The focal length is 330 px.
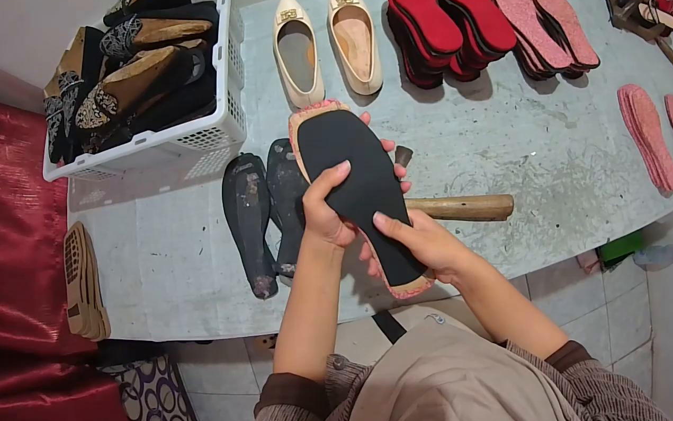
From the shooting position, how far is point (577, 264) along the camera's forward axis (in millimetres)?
1073

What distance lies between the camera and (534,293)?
1.132 m

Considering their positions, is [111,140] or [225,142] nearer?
[111,140]

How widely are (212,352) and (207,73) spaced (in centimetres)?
117.8

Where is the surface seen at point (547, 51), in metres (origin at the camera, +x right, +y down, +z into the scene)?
(0.382, -0.288, 0.452)

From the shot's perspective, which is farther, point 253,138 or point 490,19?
point 253,138

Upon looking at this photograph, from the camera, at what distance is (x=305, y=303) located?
1.182 ft

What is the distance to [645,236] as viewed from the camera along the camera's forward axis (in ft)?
3.142

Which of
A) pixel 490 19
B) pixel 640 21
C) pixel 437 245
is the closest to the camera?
pixel 437 245

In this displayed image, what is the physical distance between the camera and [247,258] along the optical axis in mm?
524

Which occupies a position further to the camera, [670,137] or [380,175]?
[670,137]

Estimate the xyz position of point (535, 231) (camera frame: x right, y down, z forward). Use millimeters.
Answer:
(337, 44, 485)

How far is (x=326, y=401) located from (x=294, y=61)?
0.533m

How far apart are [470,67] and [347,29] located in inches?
9.79

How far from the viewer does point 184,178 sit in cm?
58.9

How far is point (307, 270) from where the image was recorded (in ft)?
1.183

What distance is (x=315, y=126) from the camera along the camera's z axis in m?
0.328

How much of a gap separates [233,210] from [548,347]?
0.511m

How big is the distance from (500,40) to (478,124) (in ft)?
0.537

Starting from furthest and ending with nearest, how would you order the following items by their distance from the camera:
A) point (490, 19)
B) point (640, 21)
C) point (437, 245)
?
1. point (640, 21)
2. point (490, 19)
3. point (437, 245)

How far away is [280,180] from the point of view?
530 mm

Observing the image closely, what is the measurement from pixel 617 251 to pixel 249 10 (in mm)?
1637

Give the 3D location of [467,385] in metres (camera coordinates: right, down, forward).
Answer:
(0.101, 0.150, 0.228)
